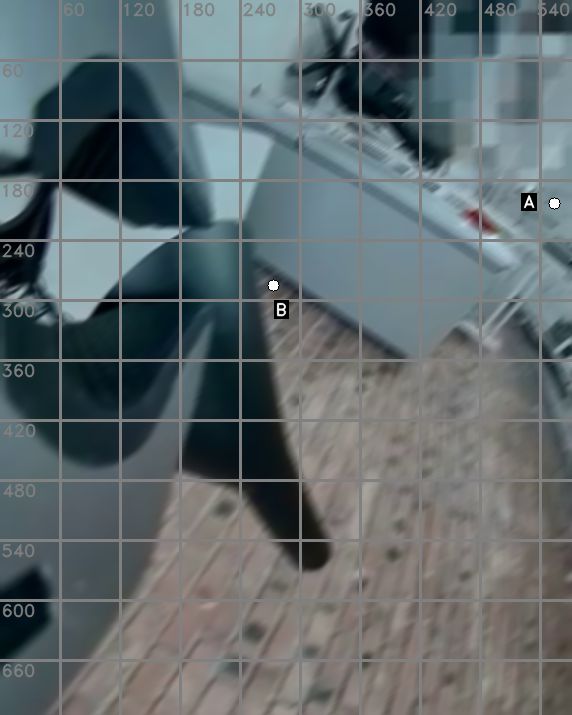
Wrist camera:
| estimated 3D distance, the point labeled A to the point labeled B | 3937 mm |
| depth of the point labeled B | 1168 mm |
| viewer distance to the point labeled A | 2193 mm |
